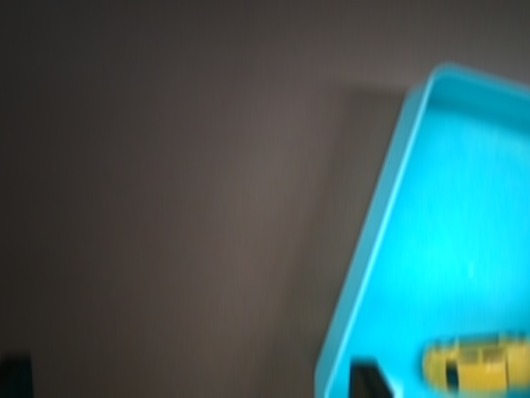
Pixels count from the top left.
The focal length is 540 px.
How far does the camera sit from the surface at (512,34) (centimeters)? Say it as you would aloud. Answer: fifty-two centimetres
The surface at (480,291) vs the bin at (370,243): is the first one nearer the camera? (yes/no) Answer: no
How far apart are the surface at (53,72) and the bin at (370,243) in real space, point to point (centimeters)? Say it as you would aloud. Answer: thirty-five centimetres
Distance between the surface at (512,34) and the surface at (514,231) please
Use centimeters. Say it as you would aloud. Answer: nineteen centimetres
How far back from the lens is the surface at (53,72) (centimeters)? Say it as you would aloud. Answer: fifty-two centimetres
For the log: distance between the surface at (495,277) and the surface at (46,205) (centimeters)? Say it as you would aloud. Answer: forty-five centimetres
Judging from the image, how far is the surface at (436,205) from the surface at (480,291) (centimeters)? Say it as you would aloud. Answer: nine centimetres
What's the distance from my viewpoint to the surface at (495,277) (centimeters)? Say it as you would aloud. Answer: fifty-four centimetres
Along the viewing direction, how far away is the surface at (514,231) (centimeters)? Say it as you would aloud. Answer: fifty-four centimetres
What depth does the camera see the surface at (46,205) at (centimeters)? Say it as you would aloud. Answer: fifty-three centimetres
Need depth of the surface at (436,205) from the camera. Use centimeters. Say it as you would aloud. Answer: fifty-three centimetres
